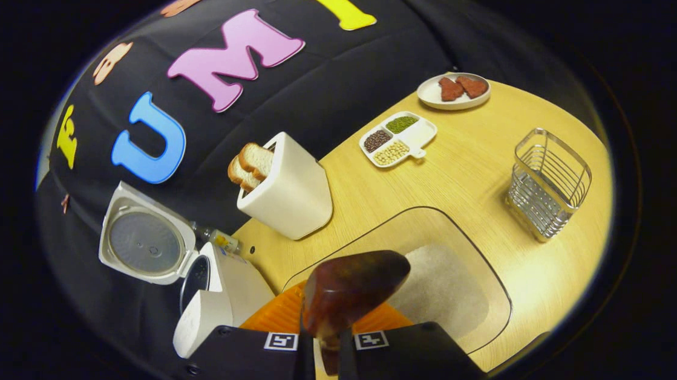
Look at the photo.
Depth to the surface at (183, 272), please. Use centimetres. That's 34 centimetres.
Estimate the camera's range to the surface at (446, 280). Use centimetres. Looks like 19 centimetres.
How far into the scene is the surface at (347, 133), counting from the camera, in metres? That's 0.64 metres.
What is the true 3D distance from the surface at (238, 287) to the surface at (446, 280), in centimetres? 31 centimetres
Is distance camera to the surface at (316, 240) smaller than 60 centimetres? Yep.
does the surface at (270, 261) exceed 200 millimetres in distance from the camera Yep.
